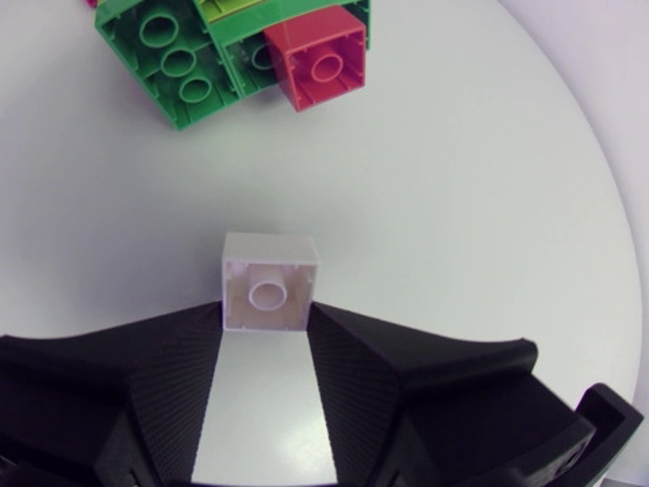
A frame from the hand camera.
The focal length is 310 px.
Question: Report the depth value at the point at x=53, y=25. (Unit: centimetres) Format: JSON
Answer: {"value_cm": 11}

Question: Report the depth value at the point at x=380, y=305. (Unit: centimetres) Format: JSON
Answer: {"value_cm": 14}

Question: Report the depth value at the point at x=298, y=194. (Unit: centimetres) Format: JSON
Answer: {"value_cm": 14}

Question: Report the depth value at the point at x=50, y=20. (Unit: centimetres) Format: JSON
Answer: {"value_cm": 11}

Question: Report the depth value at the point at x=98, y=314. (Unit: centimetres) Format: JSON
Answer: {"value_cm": 10}

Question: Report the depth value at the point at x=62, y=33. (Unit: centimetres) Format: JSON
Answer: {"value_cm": 11}

